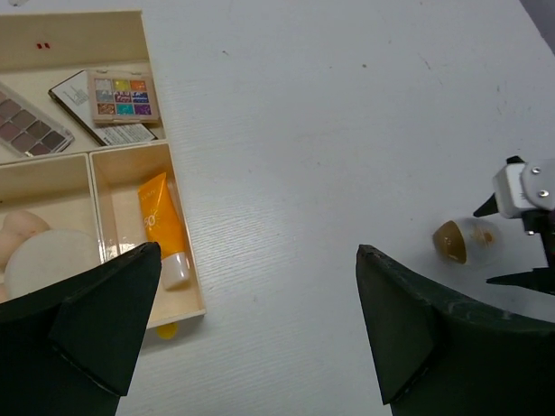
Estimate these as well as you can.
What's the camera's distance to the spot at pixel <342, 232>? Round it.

Looks like 43 centimetres.

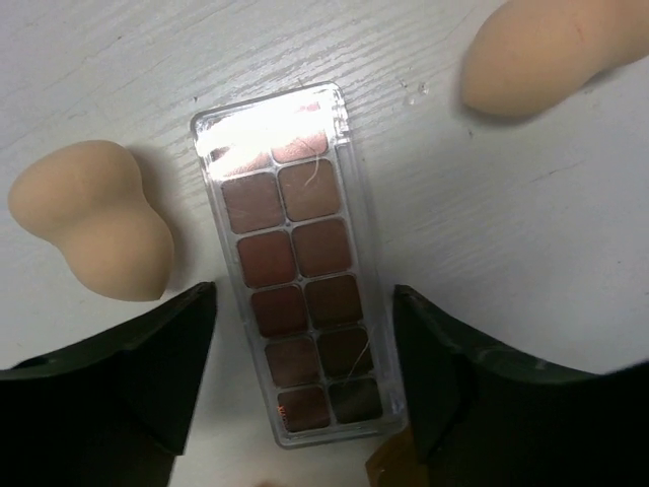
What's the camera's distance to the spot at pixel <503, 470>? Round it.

Looks like 7 centimetres.

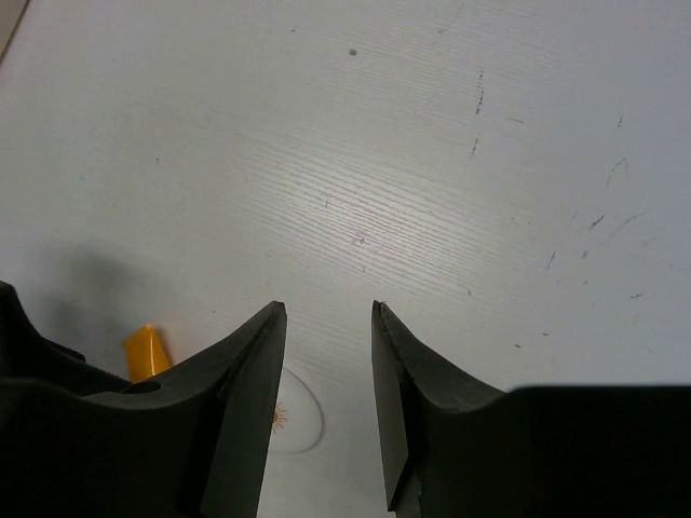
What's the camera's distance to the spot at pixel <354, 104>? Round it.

Looks like 34 centimetres.

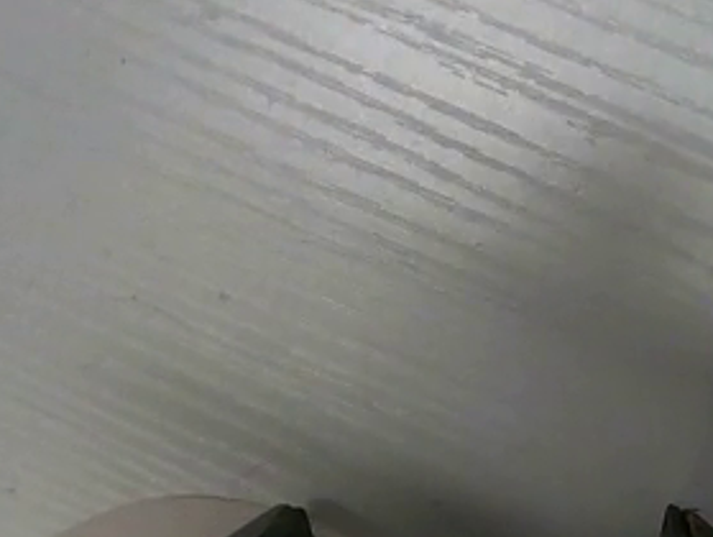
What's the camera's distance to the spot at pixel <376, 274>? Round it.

Looks like 15 centimetres.

